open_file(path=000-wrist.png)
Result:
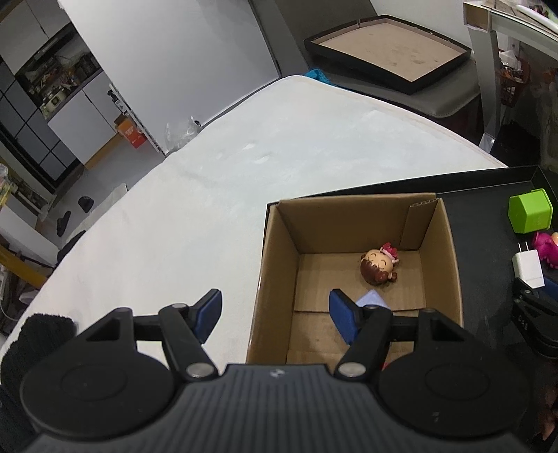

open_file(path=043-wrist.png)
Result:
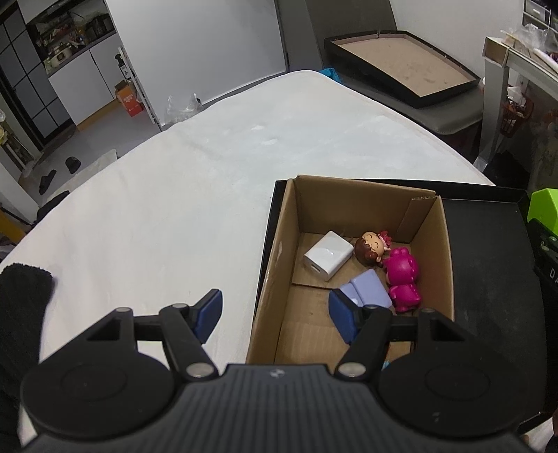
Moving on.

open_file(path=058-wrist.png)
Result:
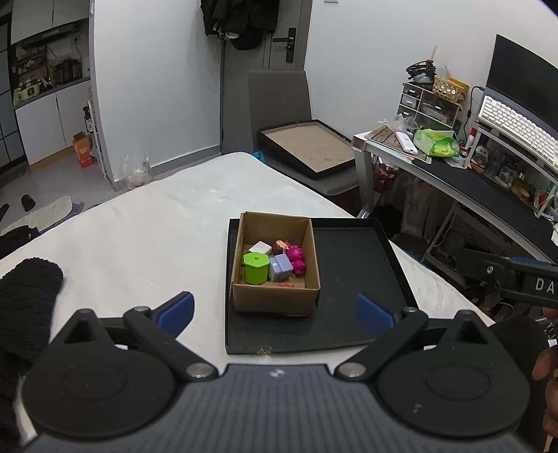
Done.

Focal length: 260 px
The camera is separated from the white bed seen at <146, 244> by 60.3 cm.
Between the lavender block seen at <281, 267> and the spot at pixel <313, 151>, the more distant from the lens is the spot at pixel <313, 151>.
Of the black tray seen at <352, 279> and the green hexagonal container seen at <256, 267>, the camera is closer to the green hexagonal container.
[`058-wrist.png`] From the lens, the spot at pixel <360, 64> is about 93.1 cm away.
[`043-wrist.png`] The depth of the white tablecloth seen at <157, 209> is 40.8 cm.
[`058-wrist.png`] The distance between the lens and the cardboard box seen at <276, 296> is 43.7 cm.
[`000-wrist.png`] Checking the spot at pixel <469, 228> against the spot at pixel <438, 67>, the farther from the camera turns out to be the spot at pixel <438, 67>.
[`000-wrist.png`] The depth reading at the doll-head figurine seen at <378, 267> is 23.4 cm.
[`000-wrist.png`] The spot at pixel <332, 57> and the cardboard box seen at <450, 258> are 59.6 cm apart.
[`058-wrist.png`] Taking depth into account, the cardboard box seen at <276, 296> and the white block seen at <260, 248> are 16.4 cm apart.
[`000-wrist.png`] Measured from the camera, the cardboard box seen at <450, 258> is 16.2 cm away.
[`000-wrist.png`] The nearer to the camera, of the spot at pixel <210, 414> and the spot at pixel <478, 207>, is the spot at pixel <210, 414>.
